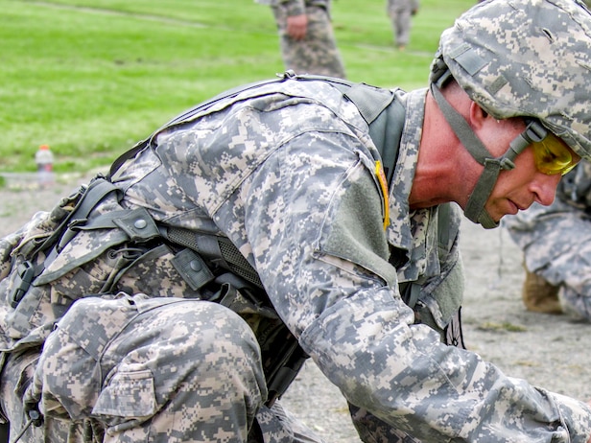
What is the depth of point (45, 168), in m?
9.586
